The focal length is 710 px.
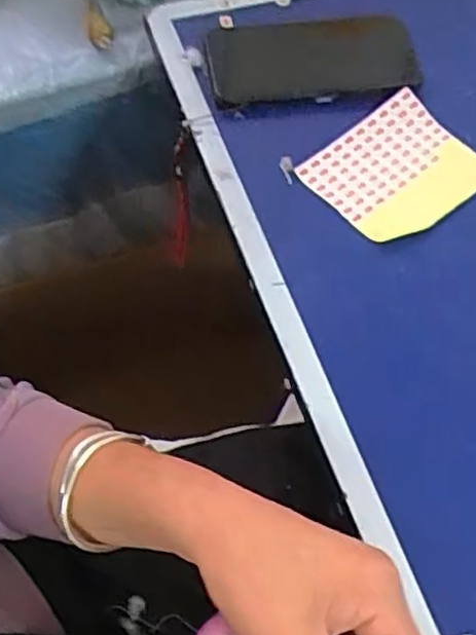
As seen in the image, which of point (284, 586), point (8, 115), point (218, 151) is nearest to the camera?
point (284, 586)

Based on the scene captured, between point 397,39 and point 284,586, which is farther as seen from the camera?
point 397,39

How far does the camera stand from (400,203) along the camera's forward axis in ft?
1.714

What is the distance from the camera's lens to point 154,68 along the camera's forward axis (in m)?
0.603

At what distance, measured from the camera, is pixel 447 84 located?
577mm

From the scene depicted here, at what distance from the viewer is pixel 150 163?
2.256ft

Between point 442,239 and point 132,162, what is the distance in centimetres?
31.8

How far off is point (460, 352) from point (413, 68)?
0.239 meters

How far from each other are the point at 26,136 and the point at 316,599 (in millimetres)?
480

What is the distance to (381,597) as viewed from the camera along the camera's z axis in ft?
0.987

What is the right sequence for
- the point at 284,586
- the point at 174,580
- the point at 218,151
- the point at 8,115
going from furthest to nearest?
the point at 8,115 > the point at 218,151 > the point at 174,580 > the point at 284,586

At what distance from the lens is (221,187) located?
0.520 metres

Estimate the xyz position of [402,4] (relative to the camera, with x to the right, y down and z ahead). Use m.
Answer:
(0.135, -0.255, 0.611)

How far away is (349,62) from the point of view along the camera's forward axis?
0.586 m

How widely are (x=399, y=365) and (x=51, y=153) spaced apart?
369mm

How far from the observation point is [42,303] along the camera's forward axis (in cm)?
76.8

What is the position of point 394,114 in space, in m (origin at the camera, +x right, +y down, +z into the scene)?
(0.120, -0.155, 0.564)

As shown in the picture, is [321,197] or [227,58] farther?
[227,58]

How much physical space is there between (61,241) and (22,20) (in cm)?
21.1

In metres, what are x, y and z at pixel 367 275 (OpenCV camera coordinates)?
(0.093, -0.029, 0.518)

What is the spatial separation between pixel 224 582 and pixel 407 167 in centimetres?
35.3

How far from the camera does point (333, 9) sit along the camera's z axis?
61.3cm

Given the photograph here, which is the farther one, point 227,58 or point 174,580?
point 227,58
